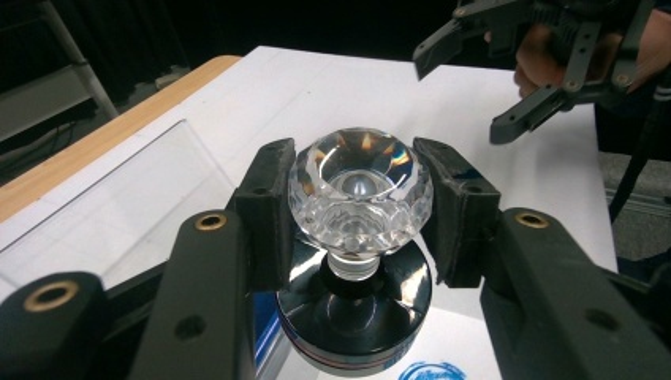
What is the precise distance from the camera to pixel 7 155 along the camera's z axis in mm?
1517

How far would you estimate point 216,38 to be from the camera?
4.221 feet

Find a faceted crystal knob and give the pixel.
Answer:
[360,193]

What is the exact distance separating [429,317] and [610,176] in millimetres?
1270

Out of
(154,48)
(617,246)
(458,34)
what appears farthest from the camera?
(154,48)

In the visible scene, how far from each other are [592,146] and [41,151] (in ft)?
6.83

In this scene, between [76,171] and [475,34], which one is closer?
[475,34]

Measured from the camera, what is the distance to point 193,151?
10.20 inches

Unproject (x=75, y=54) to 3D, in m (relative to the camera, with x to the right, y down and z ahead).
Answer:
(-1.128, -0.587, 1.472)

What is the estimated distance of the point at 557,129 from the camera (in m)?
0.36

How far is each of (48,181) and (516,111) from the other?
1.558ft

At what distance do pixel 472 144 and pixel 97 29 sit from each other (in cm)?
203.5

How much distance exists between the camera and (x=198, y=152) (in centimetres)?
26.3

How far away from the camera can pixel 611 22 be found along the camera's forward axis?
204mm

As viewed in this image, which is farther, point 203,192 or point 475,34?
point 203,192

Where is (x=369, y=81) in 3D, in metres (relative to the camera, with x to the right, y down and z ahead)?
(0.046, -0.150, 0.472)

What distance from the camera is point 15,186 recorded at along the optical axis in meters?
0.39

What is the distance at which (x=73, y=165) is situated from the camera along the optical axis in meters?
0.41
